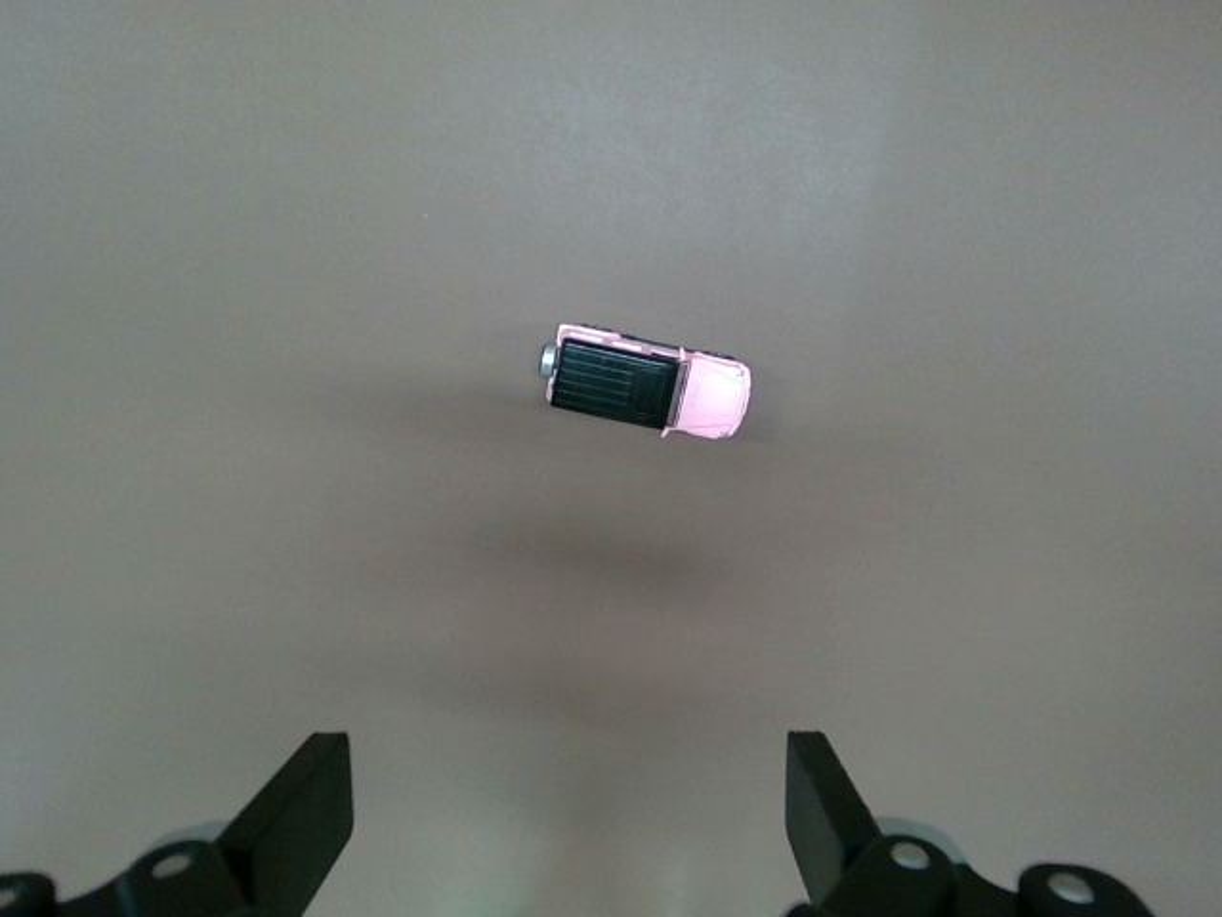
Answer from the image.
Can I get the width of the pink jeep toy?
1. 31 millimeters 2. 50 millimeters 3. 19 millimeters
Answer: 2
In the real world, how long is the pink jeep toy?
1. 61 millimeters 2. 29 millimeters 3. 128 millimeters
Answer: 3
